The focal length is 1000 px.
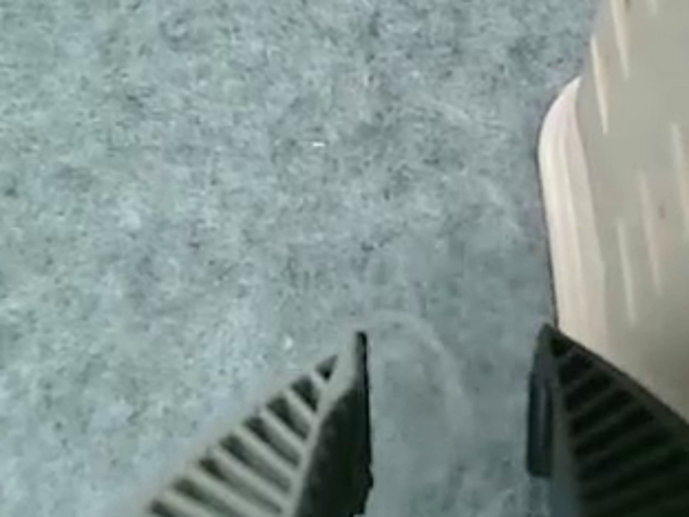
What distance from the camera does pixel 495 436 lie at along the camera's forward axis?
156 mm

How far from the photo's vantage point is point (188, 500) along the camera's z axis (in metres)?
0.099

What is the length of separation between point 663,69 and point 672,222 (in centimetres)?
1.6

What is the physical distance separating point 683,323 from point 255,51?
9.3 centimetres

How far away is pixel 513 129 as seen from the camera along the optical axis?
0.167m

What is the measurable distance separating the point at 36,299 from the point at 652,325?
3.94 inches

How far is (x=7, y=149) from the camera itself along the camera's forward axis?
0.176 meters

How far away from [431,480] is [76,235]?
0.070m

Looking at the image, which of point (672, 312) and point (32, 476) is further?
point (32, 476)

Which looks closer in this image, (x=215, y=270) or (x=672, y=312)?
(x=672, y=312)

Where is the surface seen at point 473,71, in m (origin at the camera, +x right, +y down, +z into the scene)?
(0.022, -0.032, 0.169)

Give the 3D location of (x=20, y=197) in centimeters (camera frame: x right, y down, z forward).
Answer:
(-5.3, -1.0, 17.4)

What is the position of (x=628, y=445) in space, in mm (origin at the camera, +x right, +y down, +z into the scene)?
(30, 20, 104)

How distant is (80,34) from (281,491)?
107 mm

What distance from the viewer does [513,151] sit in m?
0.166

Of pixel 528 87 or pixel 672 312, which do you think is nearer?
pixel 672 312

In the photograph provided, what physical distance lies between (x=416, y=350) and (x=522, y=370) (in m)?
0.017

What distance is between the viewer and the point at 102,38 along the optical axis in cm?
17.7

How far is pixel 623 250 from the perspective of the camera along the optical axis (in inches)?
4.90

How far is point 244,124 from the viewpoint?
6.70 inches

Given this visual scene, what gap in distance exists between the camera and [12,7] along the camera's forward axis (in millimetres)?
181
